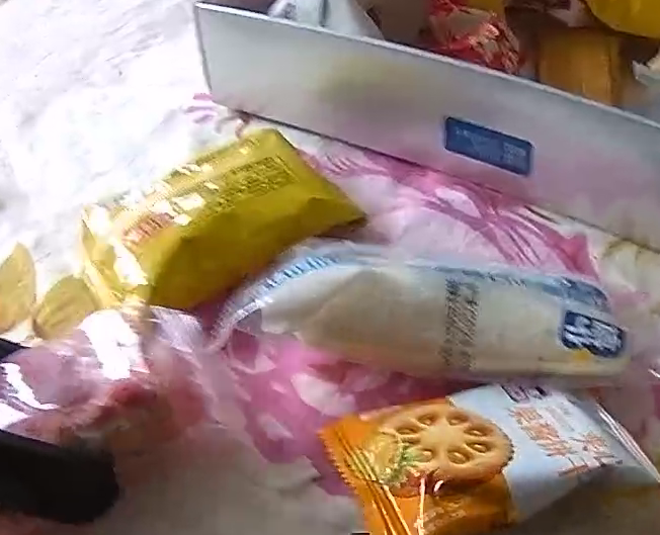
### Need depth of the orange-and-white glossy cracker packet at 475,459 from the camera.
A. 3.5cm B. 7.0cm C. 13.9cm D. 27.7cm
C

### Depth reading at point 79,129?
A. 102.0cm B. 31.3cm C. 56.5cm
B

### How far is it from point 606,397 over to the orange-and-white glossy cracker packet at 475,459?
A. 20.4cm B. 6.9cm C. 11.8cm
B

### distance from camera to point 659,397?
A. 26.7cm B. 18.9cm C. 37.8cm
B

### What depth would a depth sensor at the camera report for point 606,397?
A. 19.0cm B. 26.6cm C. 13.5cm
A

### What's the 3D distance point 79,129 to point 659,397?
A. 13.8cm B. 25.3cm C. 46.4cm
B

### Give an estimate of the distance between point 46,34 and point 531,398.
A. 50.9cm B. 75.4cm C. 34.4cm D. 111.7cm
C

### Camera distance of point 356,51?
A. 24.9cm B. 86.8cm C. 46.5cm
A

